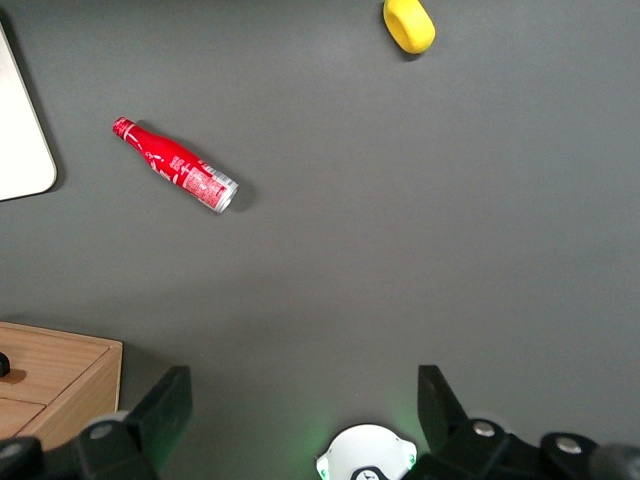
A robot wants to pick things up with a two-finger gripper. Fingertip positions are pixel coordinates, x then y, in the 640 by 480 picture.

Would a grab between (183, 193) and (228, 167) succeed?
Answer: Yes

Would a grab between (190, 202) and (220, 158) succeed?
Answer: Yes

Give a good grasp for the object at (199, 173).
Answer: [[164, 181], [188, 140]]

